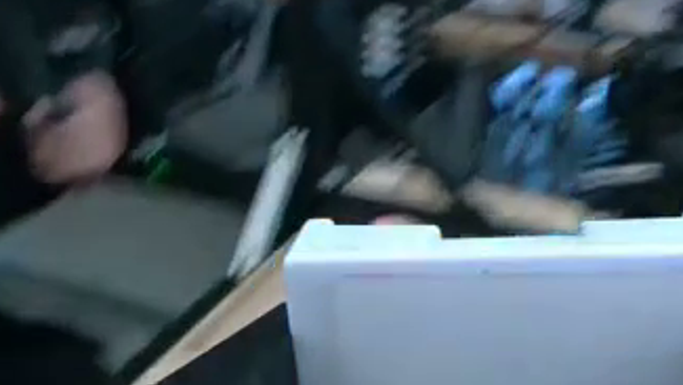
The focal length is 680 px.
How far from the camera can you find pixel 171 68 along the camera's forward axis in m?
0.880

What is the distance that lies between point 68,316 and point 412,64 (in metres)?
1.287

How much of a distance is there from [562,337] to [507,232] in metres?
0.604

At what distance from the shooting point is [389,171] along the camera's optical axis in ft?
2.942

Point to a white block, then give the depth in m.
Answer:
(511, 341), 0.094 m

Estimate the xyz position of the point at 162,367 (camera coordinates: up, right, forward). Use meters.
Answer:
(-0.142, -0.142, 0.582)

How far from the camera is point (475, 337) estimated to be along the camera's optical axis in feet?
0.310

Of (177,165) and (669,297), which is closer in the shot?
(669,297)

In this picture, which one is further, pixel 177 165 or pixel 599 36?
pixel 599 36

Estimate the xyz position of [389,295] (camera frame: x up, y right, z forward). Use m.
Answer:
(-0.014, 0.007, 0.095)

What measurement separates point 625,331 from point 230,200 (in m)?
0.771

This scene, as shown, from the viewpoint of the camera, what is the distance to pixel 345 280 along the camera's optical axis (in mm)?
96

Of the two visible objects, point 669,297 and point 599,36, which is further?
point 599,36

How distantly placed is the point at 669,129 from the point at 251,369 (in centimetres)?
44.6

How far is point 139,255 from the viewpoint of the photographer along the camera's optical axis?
0.741m

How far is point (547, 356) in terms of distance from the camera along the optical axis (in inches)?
3.68

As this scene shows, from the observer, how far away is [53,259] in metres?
0.736

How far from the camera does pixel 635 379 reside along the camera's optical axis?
0.300 feet
